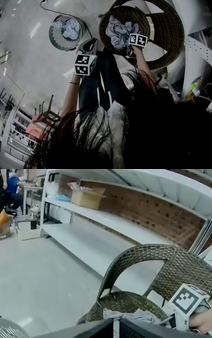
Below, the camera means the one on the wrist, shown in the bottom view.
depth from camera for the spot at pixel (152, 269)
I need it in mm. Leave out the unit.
1227

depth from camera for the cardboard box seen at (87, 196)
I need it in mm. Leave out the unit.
1009

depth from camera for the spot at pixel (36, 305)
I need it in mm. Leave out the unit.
612

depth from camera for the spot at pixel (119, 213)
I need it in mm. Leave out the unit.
1399

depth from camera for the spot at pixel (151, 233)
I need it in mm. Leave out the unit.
959

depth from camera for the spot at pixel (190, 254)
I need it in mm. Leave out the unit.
397

